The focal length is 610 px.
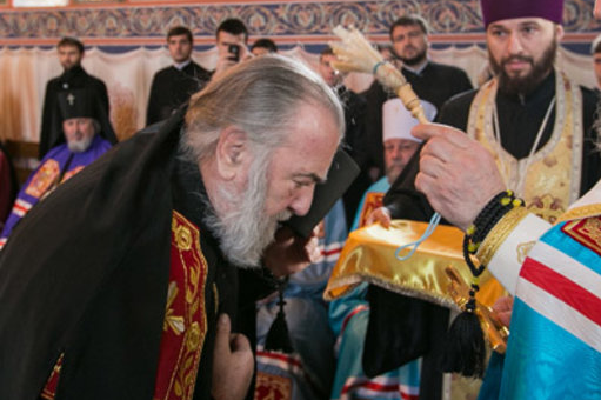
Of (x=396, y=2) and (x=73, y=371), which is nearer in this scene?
(x=73, y=371)

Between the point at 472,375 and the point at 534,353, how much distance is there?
0.63m

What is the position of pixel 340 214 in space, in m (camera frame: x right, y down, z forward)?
(0.27, 0.08, 4.12)

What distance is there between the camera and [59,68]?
7.60 m

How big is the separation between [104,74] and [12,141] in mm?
1733

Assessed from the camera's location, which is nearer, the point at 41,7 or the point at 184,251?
the point at 184,251

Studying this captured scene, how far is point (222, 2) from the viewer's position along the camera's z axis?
6.60 metres

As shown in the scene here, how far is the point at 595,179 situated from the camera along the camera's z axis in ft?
8.75

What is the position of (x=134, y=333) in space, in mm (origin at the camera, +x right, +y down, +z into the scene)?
(-358, 282, 1365)

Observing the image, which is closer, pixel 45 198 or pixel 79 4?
pixel 45 198

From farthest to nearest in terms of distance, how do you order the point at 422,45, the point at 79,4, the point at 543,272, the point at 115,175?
the point at 79,4
the point at 422,45
the point at 115,175
the point at 543,272

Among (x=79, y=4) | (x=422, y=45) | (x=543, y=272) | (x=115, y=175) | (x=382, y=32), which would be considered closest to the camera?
(x=543, y=272)

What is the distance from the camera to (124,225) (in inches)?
54.4

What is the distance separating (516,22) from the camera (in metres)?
2.75

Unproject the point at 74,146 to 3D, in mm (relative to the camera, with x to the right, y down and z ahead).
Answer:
(-1896, -463, 5128)

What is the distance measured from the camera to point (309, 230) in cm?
207

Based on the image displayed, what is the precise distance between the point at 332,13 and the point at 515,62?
143 inches

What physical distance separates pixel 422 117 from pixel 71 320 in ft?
3.23

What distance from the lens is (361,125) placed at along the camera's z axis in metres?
4.81

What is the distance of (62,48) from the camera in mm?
6693

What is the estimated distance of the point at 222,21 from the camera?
612 centimetres

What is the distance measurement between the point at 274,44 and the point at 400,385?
392 centimetres

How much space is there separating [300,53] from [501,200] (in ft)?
16.5
